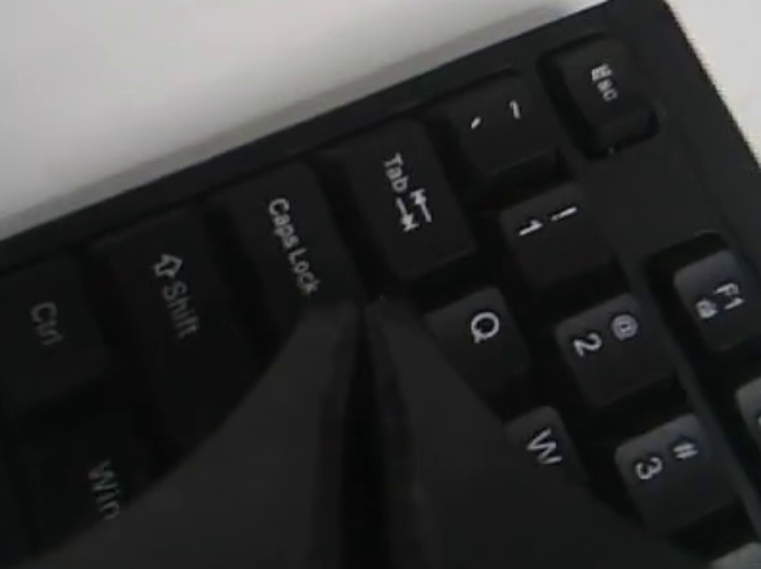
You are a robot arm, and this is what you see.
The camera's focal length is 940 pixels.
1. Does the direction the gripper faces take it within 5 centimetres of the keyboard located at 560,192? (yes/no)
Yes.
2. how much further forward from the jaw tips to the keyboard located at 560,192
To be level with the keyboard located at 560,192, the gripper must still advance 1.4 inches.
